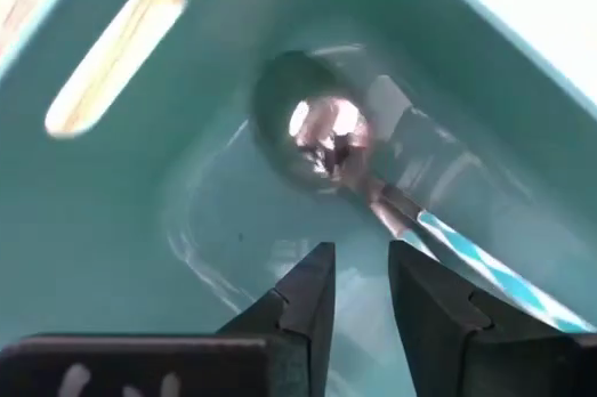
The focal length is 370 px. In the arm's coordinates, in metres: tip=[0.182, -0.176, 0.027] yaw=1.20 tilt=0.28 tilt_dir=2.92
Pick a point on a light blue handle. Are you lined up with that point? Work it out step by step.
Light blue handle: pixel (541, 306)
Going straight down, the gripper lands at: (362, 236)
Offset right in the image ≈ 0.068 m
Offset up in the image ≈ -0.025 m
Image right, in the arm's axes = (cos(yaw), sin(yaw)) = (cos(1.20), sin(1.20)) = (0.362, 0.932)
Image up, in the arm's axes = (-sin(yaw), cos(yaw)) = (-0.932, 0.362)
Move = offset right × image right + offset up × image up = 0.068 × (0.362, 0.932) + (-0.025) × (-0.932, 0.362) = (0.048, 0.054) m
New position = tip + move = (0.182, -0.176) + (0.048, 0.054) = (0.230, -0.122) m
Distance to move = √(0.048² + 0.054²) = 0.072 m
Lined up (within 0.02 m)? 0.072 ≥ 0.02, so no
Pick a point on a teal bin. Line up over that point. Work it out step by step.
Teal bin: pixel (138, 221)
Going straight down, the gripper lands at: (362, 236)
Offset right in the image ≈ -0.091 m
Offset up in the image ≈ 0.006 m
Image right, in the arm's axes = (cos(yaw), sin(yaw)) = (cos(1.20), sin(1.20)) = (0.362, 0.932)
Image up, in the arm's axes = (-sin(yaw), cos(yaw)) = (-0.932, 0.362)
Move = offset right × image right + offset up × image up = -0.091 × (0.362, 0.932) + 0.006 × (-0.932, 0.362) = (-0.039, -0.083) m
New position = tip + move = (0.182, -0.176) + (-0.039, -0.083) = (0.143, -0.259) m
Distance to move = √((-0.039)² + (-0.083)²) = 0.092 m
Lined up before moving (within 0.02 m)? 0.092 ≥ 0.02, so no
